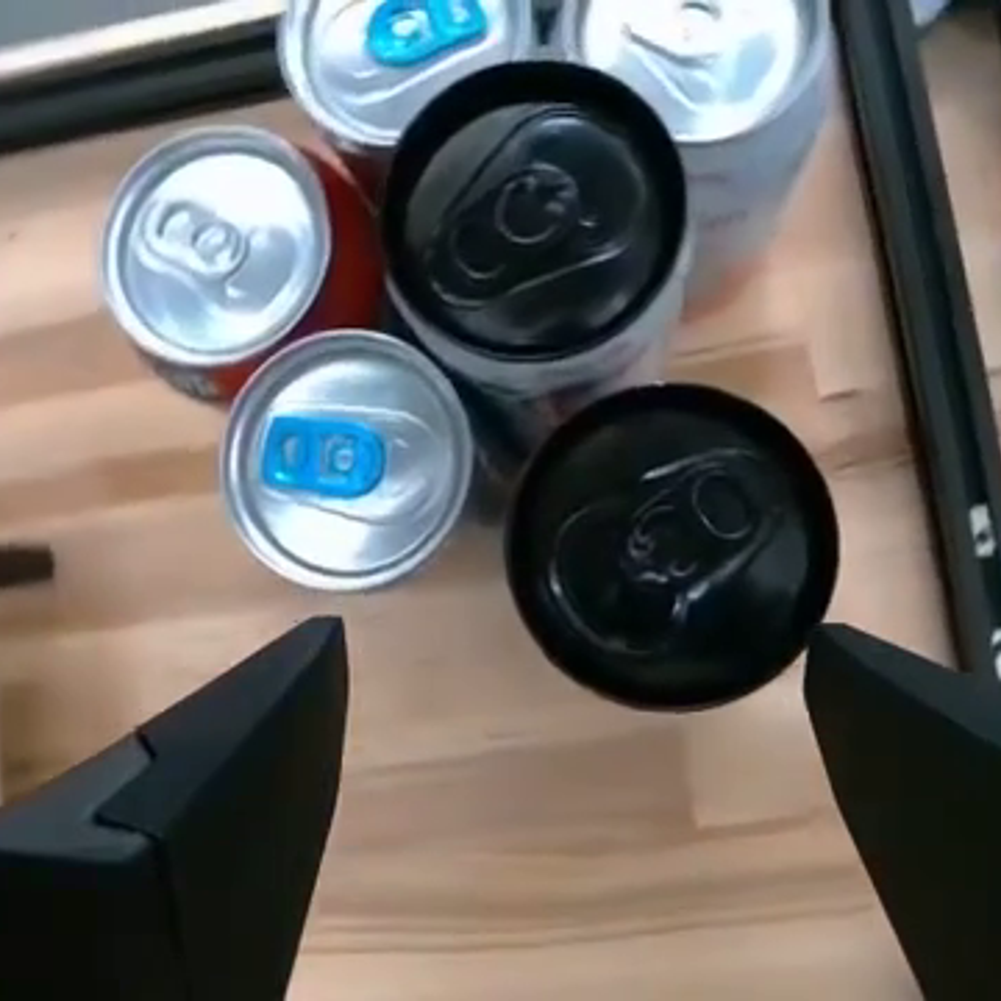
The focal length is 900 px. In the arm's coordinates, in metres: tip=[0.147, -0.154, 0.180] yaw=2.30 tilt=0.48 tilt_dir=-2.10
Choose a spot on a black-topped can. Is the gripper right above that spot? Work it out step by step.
Black-topped can: pixel (674, 515)
Going straight down, the gripper lands at: (620, 636)
Gap right in the image ≈ 0.010 m
Gap up in the image ≈ 0.020 m
Image right, in the arm's axes = (cos(yaw), sin(yaw)) = (cos(2.30), sin(2.30)) = (-0.666, 0.746)
Image up, in the arm's axes = (-sin(yaw), cos(yaw)) = (-0.746, -0.666)
Move = gap right × image right + gap up × image up = 0.010 × (-0.666, 0.746) + 0.020 × (-0.746, -0.666) = (-0.022, -0.006) m
Target = tip + move = (0.147, -0.154) + (-0.022, -0.006) = (0.125, -0.160) m
Length of the move = √((-0.022)² + (-0.006)²) = 0.023 m
Lined up (within 0.02 m)? 0.023 ≥ 0.02, so no
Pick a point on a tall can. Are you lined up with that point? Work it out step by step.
Tall can: pixel (724, 59)
Going straight down, the gripper lands at: (620, 636)
Gap right in the image ≈ 0.022 m
Gap up in the image ≈ 0.121 m
Image right, in the arm's axes = (cos(yaw), sin(yaw)) = (cos(2.30), sin(2.30)) = (-0.666, 0.746)
Image up, in the arm's axes = (-sin(yaw), cos(yaw)) = (-0.746, -0.666)
Move = gap right × image right + gap up × image up = 0.022 × (-0.666, 0.746) + 0.121 × (-0.746, -0.666) = (-0.105, -0.064) m
Target = tip + move = (0.147, -0.154) + (-0.105, -0.064) = (0.042, -0.218) m
Length of the move = √((-0.105)² + (-0.064)²) = 0.123 m
Lined up (within 0.02 m)? 0.123 ≥ 0.02, so no
